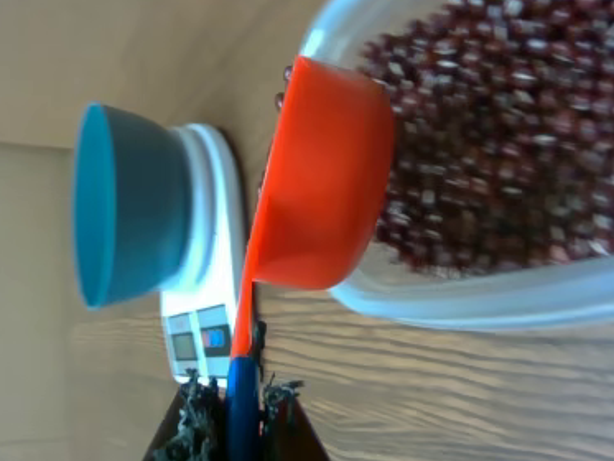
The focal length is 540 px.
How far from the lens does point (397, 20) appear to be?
192 millimetres

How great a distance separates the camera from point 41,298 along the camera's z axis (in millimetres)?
1098

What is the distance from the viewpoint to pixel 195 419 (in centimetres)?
7.4

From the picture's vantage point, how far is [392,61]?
20.0 centimetres

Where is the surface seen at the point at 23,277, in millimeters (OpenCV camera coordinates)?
(-601, 100, 1081)

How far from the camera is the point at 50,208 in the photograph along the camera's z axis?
3.664ft

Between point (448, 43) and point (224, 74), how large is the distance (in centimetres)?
29.8

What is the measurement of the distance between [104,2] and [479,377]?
2.004 feet

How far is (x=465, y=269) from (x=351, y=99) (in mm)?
84

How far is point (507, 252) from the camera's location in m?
0.177

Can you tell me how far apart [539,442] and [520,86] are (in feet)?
0.427

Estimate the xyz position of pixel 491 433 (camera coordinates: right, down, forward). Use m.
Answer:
(0.074, 0.082, 0.226)

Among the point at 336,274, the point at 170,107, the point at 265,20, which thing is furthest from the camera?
the point at 170,107

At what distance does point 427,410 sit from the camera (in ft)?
0.837

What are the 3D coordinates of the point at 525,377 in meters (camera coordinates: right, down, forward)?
(0.083, 0.056, 0.214)

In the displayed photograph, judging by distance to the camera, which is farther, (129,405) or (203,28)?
(129,405)

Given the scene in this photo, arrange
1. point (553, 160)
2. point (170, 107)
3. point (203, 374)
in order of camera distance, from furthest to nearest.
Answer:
point (170, 107)
point (203, 374)
point (553, 160)

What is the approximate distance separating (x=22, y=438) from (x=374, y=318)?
1.063 m

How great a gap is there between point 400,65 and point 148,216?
22.4cm

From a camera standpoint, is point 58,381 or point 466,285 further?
point 58,381

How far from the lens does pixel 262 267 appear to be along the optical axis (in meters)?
0.128

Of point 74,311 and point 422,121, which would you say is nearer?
point 422,121

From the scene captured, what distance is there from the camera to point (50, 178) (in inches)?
44.05
